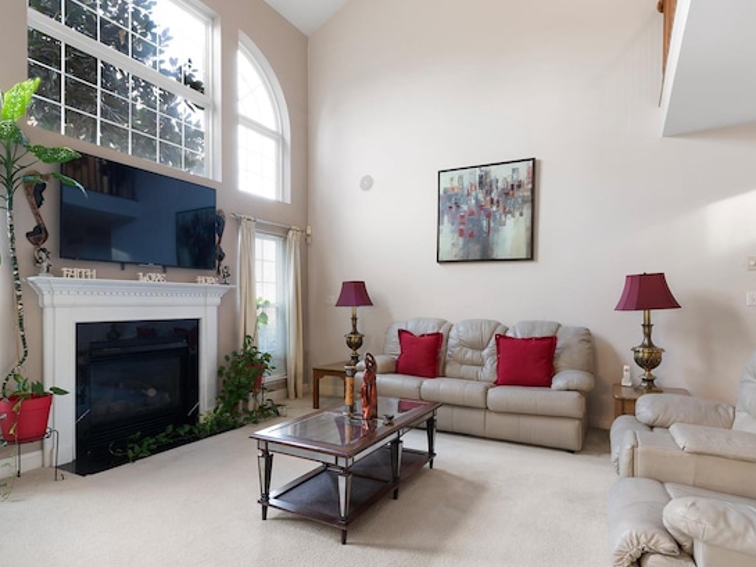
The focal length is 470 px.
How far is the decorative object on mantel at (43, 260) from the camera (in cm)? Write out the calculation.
Edges: (41, 245), (45, 275)
Actual span: about 20.3 cm
Apparent span = sqrt((45 - 41)^2 + (275 - 245)^2) = 30 px
Distance from the camera = focal length * actual span / apparent span = 470 * 20.3 / 30 = 318.0 cm
